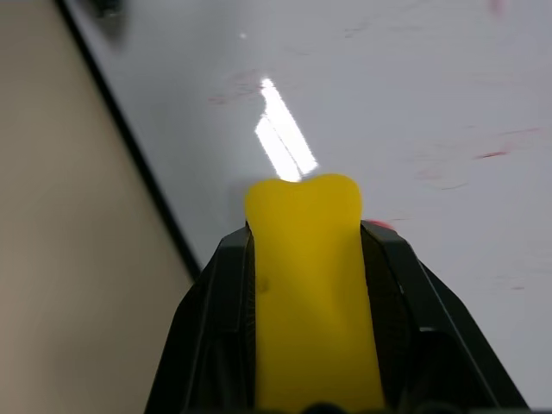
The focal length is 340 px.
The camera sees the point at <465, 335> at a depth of 2.4 inches.
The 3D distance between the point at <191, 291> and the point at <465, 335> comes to 2.0 inches.
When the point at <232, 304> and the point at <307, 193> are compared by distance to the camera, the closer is the point at <232, 304>.
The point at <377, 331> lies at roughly 2.9 inches from the camera.
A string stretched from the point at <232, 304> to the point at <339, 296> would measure 1.1 inches.
